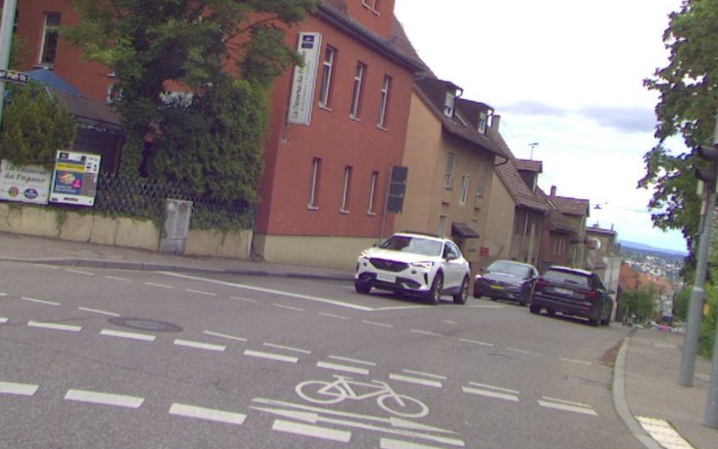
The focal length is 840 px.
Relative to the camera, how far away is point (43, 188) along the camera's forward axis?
647 inches

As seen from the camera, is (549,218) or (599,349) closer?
(599,349)

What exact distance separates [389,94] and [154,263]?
53.6 ft

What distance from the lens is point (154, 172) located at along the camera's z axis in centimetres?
1943

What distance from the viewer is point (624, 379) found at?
34.6ft

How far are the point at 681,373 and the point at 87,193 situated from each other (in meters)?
11.4

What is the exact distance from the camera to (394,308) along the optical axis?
615 inches

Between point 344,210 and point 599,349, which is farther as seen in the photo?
point 344,210

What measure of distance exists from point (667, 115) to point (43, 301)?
3472cm

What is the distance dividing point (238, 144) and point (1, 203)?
6.65 metres

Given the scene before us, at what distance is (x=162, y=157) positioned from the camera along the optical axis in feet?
62.6

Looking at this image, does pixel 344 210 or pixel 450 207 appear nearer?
pixel 344 210

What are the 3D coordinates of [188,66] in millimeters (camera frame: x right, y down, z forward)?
(-3517, -3121, 16836)

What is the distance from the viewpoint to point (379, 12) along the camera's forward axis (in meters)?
28.6

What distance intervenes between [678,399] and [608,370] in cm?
203

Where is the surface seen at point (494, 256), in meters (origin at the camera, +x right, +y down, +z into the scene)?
(8.30, 1.87, 53.20)

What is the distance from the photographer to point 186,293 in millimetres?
12646

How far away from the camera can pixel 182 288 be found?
13325 millimetres

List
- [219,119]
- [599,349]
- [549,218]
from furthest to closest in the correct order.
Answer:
[549,218], [219,119], [599,349]

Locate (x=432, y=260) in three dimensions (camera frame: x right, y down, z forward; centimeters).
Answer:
(151, 73, 1801)

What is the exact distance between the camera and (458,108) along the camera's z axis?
44.6 meters

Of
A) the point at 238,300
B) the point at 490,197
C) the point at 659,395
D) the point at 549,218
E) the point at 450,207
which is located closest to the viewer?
the point at 659,395

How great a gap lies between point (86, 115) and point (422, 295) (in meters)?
8.39
